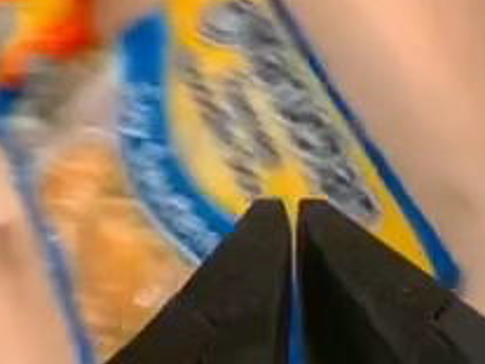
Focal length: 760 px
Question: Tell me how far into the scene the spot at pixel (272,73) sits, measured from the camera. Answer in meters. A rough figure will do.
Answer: 0.24 meters.

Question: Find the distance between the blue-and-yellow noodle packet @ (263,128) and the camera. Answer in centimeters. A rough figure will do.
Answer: 24 centimeters.

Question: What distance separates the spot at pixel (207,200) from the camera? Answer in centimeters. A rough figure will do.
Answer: 24 centimeters.

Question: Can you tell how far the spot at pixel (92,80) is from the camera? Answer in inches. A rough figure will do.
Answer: 11 inches.

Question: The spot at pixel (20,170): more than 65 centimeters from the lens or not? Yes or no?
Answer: No.

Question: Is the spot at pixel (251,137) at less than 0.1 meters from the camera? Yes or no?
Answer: No.

